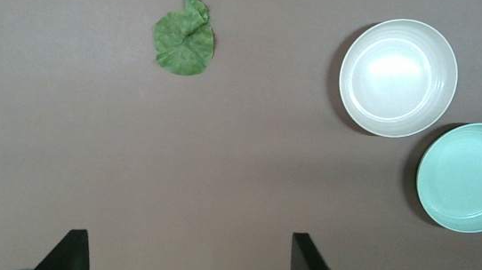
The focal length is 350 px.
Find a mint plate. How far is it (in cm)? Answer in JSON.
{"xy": [459, 178], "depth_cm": 61.5}
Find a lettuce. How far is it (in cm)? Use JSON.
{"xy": [185, 44], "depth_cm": 58.9}
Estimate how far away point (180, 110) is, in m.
0.610
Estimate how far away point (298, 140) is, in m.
0.615
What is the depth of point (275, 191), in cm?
62.8
